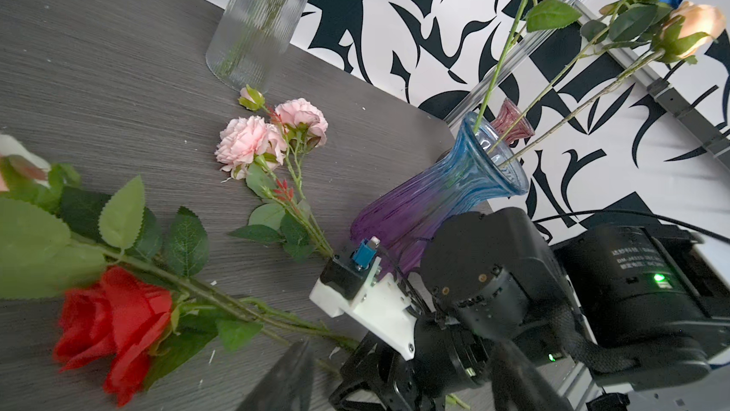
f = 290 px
Going by the image alone, is the peach rose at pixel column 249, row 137 on the right or the left of the green leaf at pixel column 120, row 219?
right
Okay, so there's the peach rose. Is the green leaf closer to the camera than that, or farther?
closer
Is the green leaf down or up from the peach rose as it appears in the image?
down
